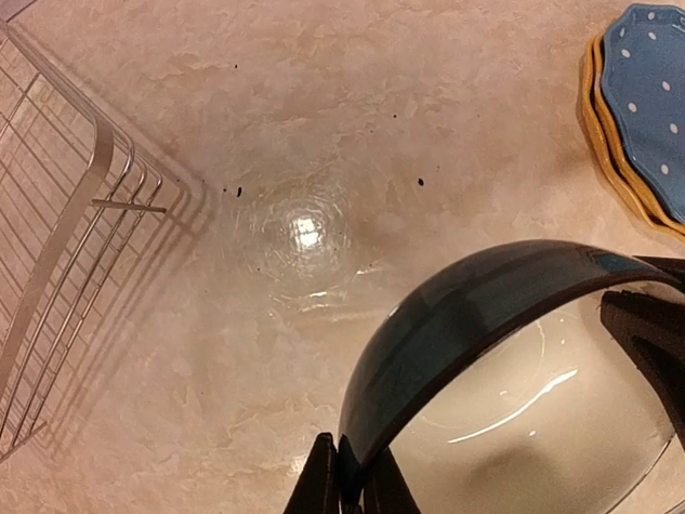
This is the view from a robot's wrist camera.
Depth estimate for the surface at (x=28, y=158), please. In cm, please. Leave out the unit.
26.1
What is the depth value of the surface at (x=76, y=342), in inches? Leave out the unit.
9.9
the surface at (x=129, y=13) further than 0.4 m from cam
No
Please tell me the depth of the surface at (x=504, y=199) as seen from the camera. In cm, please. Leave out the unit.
23.7
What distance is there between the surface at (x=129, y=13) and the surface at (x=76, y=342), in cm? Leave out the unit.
29.0
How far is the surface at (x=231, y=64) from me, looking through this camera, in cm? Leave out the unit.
25.1
